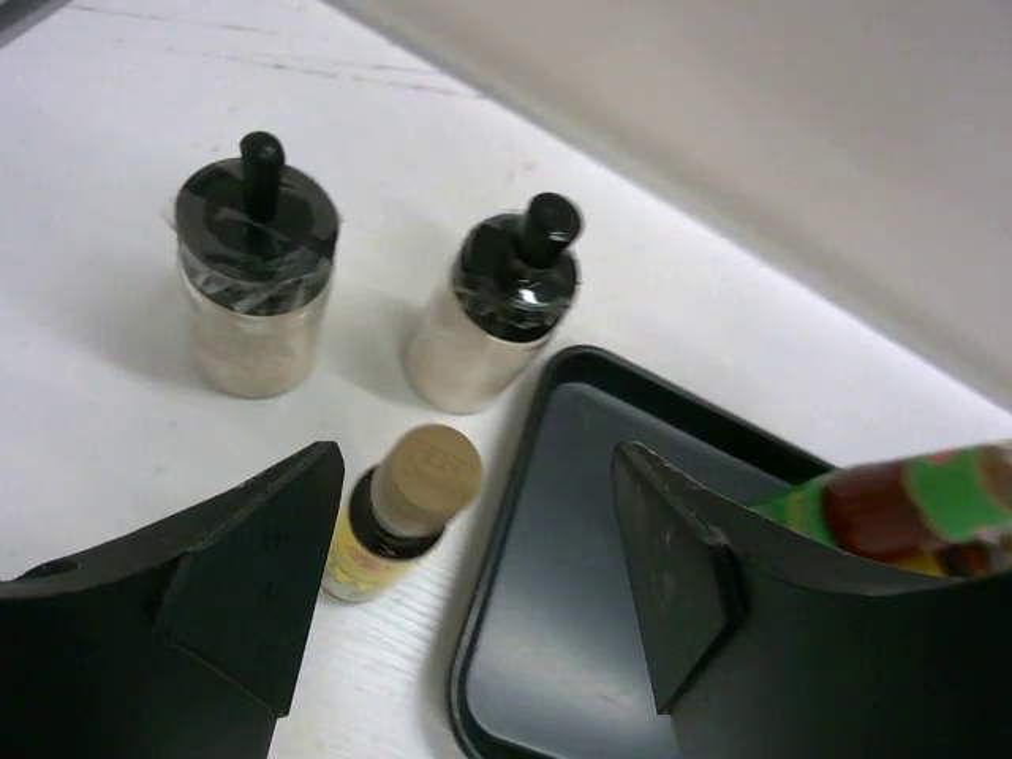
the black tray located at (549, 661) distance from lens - 31.8 centimetres.
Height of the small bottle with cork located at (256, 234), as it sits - 14.6 centimetres.
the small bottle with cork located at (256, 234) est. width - 5.7 centimetres.
